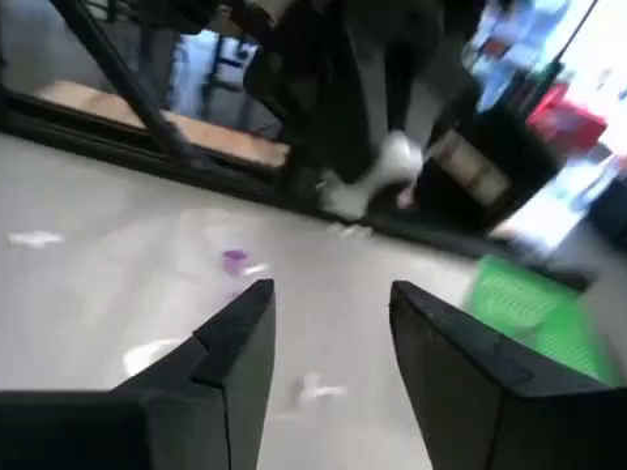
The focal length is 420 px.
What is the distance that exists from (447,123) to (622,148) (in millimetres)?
4422

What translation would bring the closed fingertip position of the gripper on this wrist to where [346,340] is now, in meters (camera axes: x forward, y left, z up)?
(0.272, -0.022, -0.076)

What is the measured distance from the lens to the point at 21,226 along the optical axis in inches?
14.07

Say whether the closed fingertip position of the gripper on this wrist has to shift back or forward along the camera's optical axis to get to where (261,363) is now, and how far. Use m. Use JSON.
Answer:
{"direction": "back", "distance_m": 0.027}

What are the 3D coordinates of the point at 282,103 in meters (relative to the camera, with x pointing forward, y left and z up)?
(0.145, 0.011, 0.045)

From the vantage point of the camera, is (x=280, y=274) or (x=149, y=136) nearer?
(x=280, y=274)

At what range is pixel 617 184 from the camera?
3117 mm

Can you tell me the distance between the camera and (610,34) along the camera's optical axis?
11.548 feet

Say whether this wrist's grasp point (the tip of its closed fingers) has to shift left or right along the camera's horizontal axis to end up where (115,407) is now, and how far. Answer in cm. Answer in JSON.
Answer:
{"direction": "left", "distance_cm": 2.4}

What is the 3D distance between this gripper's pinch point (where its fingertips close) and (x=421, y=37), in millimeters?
100

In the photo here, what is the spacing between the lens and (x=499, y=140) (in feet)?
0.603

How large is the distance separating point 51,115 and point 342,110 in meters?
0.498

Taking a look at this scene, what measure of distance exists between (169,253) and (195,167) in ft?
0.446

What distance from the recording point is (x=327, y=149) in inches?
4.59

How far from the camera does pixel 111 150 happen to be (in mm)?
474

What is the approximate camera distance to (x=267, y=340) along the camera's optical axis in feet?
0.289

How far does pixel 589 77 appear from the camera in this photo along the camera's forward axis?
12.122 ft

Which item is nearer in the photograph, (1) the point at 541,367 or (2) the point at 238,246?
(1) the point at 541,367

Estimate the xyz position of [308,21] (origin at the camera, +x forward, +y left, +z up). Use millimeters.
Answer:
(140, 2, 71)

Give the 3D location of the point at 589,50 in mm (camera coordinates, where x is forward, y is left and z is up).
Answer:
(3596, -2332, 1560)

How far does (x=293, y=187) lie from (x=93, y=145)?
231 mm

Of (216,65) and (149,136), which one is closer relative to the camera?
(149,136)

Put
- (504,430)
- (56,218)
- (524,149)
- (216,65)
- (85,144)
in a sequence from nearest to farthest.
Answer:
(504,430) < (524,149) < (56,218) < (85,144) < (216,65)

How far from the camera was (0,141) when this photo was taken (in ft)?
1.452

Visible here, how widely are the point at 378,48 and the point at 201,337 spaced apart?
0.102 meters

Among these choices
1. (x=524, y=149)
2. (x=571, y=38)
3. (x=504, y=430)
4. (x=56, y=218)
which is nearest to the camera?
(x=504, y=430)
